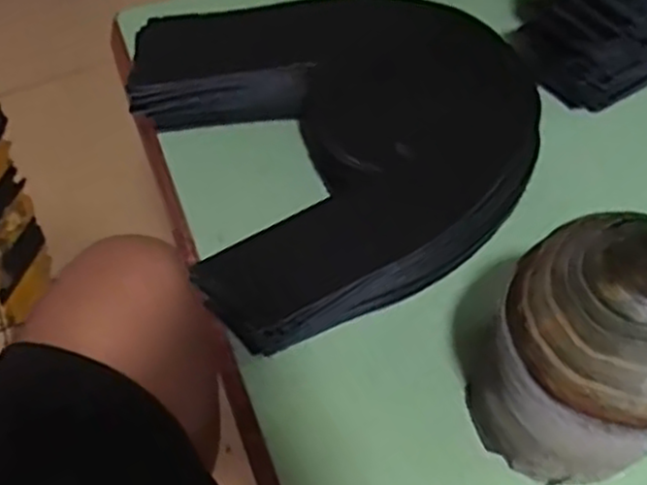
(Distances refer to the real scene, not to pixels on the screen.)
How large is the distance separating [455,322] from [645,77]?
0.241 m

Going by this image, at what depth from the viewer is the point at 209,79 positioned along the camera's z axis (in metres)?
0.483

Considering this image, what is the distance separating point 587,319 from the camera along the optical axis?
314 millimetres

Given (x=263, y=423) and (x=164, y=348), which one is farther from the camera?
(x=164, y=348)

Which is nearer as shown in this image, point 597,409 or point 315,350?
point 597,409

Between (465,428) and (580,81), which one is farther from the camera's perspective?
(580,81)

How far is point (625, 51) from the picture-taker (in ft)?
1.685

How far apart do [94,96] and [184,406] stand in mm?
1074

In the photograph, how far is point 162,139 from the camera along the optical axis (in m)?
0.538

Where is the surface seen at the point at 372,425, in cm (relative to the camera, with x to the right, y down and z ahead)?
(2.9, 10.7, 44.8)

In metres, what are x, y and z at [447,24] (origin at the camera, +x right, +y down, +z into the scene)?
(0.082, -0.143, 0.496)

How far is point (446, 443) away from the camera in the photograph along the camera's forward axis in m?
0.444

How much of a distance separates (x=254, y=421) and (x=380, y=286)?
0.108 m

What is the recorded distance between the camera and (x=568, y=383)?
0.325m

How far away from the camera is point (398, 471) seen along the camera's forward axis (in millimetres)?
437

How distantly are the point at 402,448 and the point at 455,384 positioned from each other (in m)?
0.050

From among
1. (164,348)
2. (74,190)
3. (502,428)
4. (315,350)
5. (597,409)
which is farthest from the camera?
(74,190)

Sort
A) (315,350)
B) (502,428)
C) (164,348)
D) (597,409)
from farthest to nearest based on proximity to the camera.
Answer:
1. (164,348)
2. (315,350)
3. (502,428)
4. (597,409)

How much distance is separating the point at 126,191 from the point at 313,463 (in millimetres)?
1095

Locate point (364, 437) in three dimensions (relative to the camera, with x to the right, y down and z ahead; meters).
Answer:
(0.024, 0.114, 0.445)

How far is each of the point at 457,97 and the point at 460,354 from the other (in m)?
0.160

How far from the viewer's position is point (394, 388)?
458 millimetres

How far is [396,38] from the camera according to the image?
501 mm
